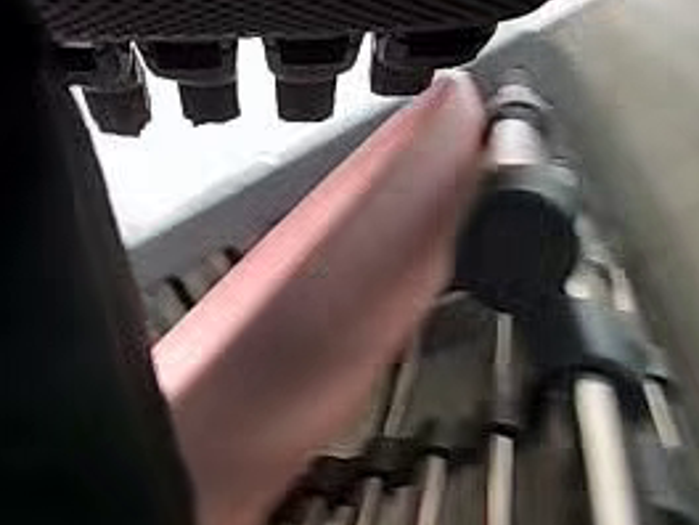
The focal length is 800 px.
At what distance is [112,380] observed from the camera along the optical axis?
0.061m

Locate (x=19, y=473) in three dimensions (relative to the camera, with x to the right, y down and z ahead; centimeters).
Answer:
(-2.4, 1.5, 5.6)

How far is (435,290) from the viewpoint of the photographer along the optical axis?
136mm

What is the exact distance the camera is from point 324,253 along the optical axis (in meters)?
0.119

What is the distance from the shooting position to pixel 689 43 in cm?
22.8

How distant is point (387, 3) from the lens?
0.076 m

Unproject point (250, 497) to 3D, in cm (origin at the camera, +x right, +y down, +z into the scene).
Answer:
(-1.4, 3.3, 11.2)

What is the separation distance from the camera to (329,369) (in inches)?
4.74

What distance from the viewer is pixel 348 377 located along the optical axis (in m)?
0.124

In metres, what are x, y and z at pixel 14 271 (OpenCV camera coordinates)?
(-0.023, 0.001, 0.053)

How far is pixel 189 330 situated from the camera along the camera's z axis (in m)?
0.114

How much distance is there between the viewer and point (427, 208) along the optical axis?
0.437 feet
